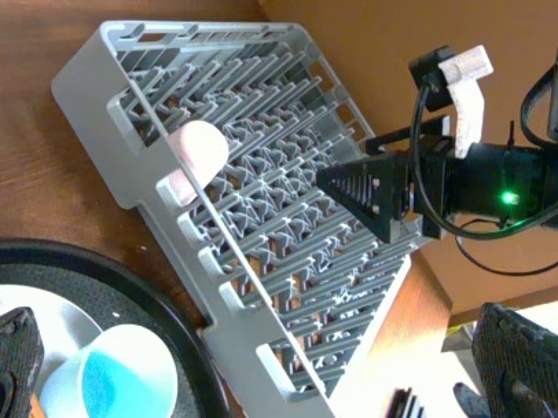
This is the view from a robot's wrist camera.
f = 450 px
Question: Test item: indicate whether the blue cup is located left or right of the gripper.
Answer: left

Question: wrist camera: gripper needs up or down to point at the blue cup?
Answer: down

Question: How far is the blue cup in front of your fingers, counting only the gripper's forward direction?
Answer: 0.167 meters

